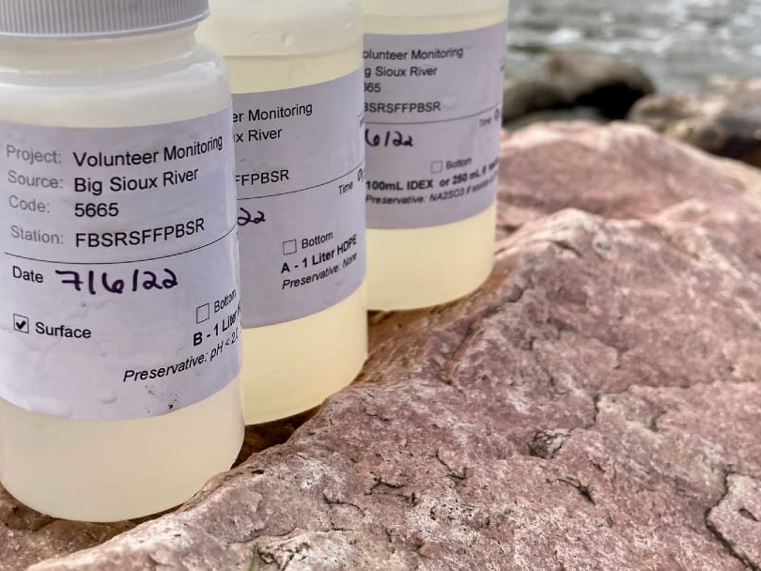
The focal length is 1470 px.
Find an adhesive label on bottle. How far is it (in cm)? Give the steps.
Pixel: (105, 263)
Opposite edges: (71, 128), (142, 416)
Size in pixels = √((142 − 71)² + (416 − 128)²) = 297 px
True size ≈ 7.0 cm
Depth = focal length × true size / size in pixels = 1470 × 7.0 / 297 = 34.6 cm
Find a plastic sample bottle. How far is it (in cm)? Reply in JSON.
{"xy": [97, 223], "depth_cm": 34.0}
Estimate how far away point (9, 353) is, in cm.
35.4
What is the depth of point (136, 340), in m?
0.351
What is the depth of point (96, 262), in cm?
34.2
